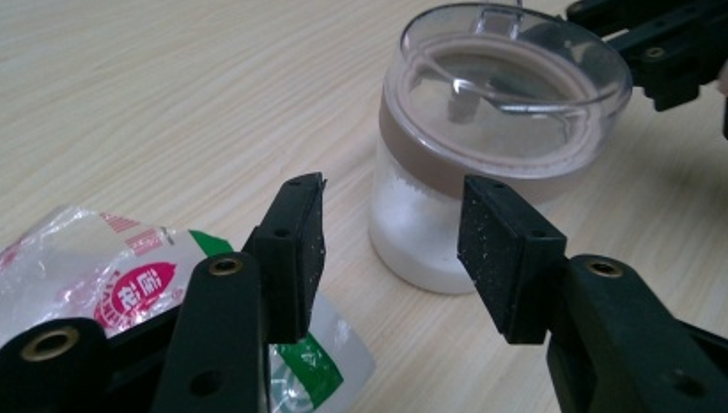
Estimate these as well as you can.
Prompt: I need to know which is nearer the camera, pixel <310, 85> or pixel <114, 176>.
Response: Pixel <114, 176>

Prompt: How far is it from pixel <620, 318> over to pixel <170, 101>?
Response: 282 mm

Prompt: Work out how far pixel <620, 318> is from the camera's viewpoint.
Response: 60 mm

Prompt: What's the camera depth reading for pixel <15, 59>?
Response: 284 mm

Prompt: How far from the camera would you say pixel <112, 374> is?
Response: 63 mm

Prompt: Depth of pixel <170, 101> from the viewer?
Response: 264 mm

